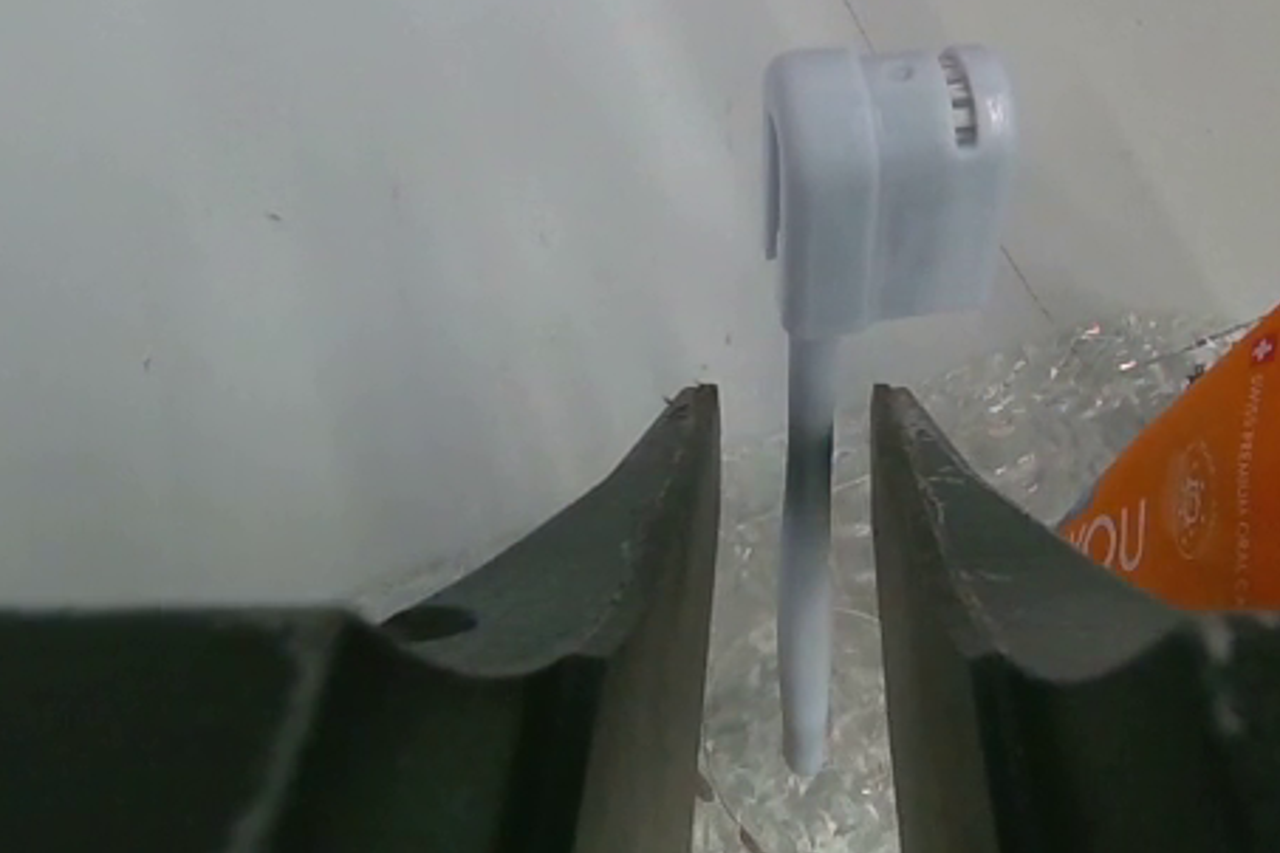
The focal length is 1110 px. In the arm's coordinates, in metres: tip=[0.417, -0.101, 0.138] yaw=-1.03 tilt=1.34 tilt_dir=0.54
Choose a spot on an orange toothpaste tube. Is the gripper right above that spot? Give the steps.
Orange toothpaste tube: at (1210, 509)
Where the gripper would land: (795, 410)
Gap right in the picture ≈ 0.047 m
Gap up in the picture ≈ -0.018 m
Picture right, in the arm's axes = (cos(yaw), sin(yaw)) = (cos(-1.03), sin(-1.03)) = (0.515, -0.857)
Picture up, in the arm's axes = (-sin(yaw), cos(yaw)) = (0.857, 0.515)
Move = gap right × picture right + gap up × picture up = 0.047 × (0.515, -0.857) + (-0.018) × (0.857, 0.515) = (0.009, -0.050) m
Target = tip + move = (0.417, -0.101) + (0.009, -0.050) = (0.426, -0.151) m
Distance to move = √(0.009² + (-0.050)²) = 0.051 m
Lined up (within 0.02 m)? 0.051 ≥ 0.02, so no
